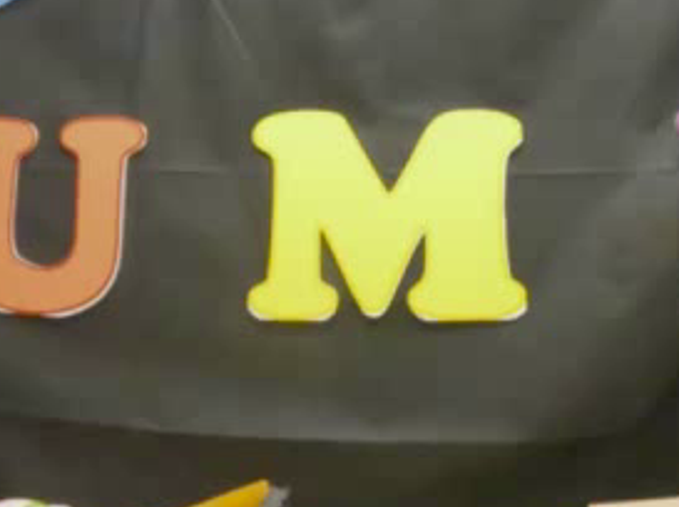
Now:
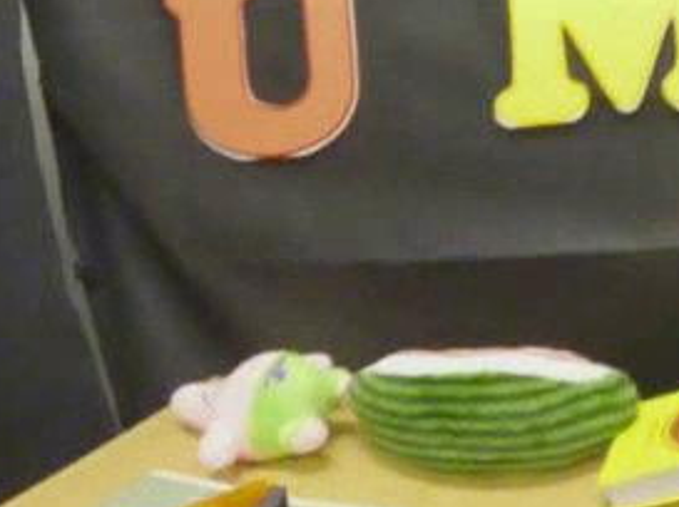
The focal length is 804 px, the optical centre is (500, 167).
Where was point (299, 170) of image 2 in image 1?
[54, 330]
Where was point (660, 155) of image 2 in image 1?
[399, 357]
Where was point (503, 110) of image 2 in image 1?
[256, 302]
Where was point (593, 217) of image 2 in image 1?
[331, 408]
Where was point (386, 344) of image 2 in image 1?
[127, 506]
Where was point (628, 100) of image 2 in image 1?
[374, 306]
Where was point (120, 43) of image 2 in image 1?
out of view
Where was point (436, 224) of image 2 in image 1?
[175, 400]
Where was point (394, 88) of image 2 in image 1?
[153, 267]
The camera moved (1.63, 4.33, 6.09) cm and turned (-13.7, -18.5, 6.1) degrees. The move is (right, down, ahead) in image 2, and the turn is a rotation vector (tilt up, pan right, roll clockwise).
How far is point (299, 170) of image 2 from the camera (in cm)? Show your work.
In image 1: (54, 330)
Lens distortion: too large to triangulate
Depth ≈ 103.4 cm
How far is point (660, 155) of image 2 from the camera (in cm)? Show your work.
In image 1: (399, 357)
Lens distortion: too large to triangulate
Depth ≈ 91.3 cm
